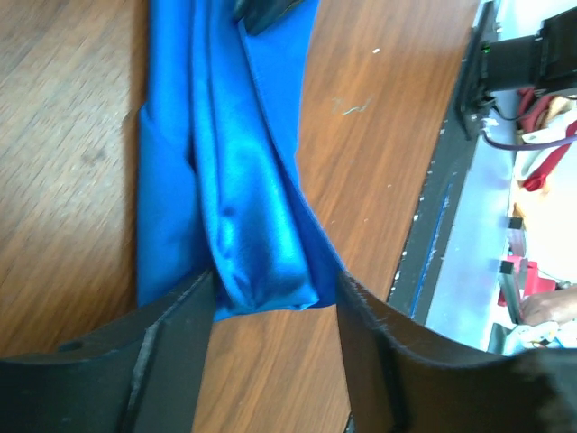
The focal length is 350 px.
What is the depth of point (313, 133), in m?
0.219
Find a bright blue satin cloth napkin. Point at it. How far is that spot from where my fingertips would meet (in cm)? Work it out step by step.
Where the fingertips would meet: at (274, 277), depth ≈ 14.8 cm
Bright blue satin cloth napkin: at (223, 205), depth ≈ 14.4 cm
Ahead = object depth − fingertip depth = 14.4 − 14.8 = -0.4 cm
Right of the fingertips ≈ -2.1 cm
Down from the fingertips ≈ -3.0 cm
Total distance = √(ahead² + right² + down²) = √((-0.4)² + (-2.1)² + (-3.0)²) = 3.7 cm
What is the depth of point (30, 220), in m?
0.112
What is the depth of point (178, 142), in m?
0.135
